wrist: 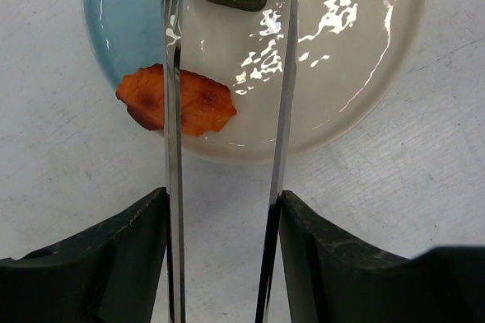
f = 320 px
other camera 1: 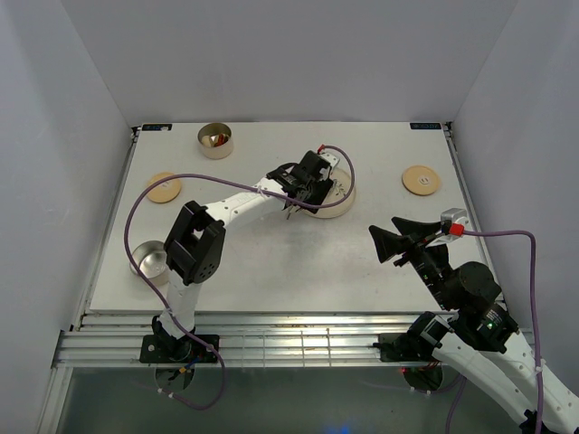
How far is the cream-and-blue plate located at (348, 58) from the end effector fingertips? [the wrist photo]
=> about 121 mm
